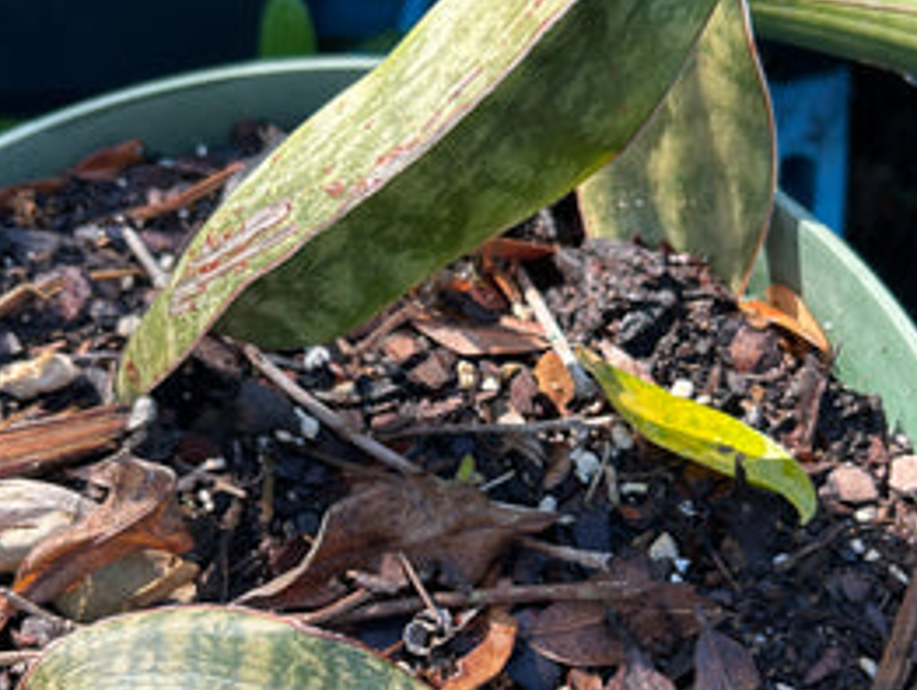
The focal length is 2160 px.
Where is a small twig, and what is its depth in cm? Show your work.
Location: (488, 600)
Edge pixels: (239, 600), (680, 590)
Size in the image = √((680 − 239)² + (600 − 590)²) = 441 px
Real size ≈ 10.2 cm
Depth = focal length × real size / size in the image = 2160 × 10.2 / 441 = 50.0 cm
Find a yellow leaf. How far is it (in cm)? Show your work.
Location: (705, 436)
Edge pixels: (579, 355), (817, 499)
Size in the image = √((817 − 579)² + (499 − 355)²) = 278 px
Real size ≈ 6.2 cm
Depth = focal length × real size / size in the image = 2160 × 6.2 / 278 = 48.2 cm
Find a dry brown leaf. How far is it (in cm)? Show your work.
Location: (404, 534)
Edge pixels: (260, 586), (547, 513)
Size in the image = √((547 − 260)² + (586 − 513)²) = 296 px
Real size ≈ 6.9 cm
Depth = focal length × real size / size in the image = 2160 × 6.9 / 296 = 50.4 cm
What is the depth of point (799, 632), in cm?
50.7
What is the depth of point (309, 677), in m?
0.459
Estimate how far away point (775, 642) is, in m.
0.506
